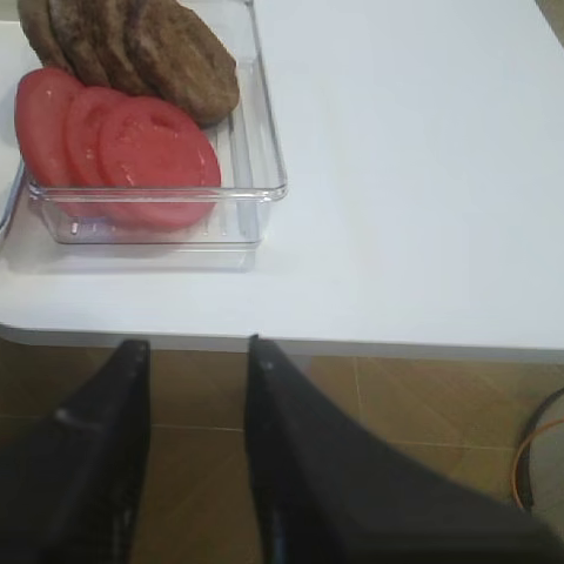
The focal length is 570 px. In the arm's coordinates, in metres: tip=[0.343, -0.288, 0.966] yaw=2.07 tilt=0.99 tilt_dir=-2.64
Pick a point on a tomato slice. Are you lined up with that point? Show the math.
Tomato slice: pixel (95, 102)
Where the gripper would land if lowered vertically: (199, 525)
Offset right in the picture ≈ -0.057 m
Offset up in the picture ≈ 0.208 m
Picture right, in the arm's axes = (cos(yaw), sin(yaw)) = (cos(2.07), sin(2.07)) = (-0.479, 0.878)
Picture up, in the arm's axes = (-sin(yaw), cos(yaw)) = (-0.878, -0.479)
Move = offset right × picture right + offset up × picture up = -0.057 × (-0.479, 0.878) + 0.208 × (-0.878, -0.479) = (-0.155, -0.150) m
Goal = tip + move = (0.343, -0.288) + (-0.155, -0.150) = (0.188, -0.438) m
Length of the move = √((-0.155)² + (-0.150)²) = 0.216 m
Lined up (within 0.02 m)? 0.216 ≥ 0.02, so no
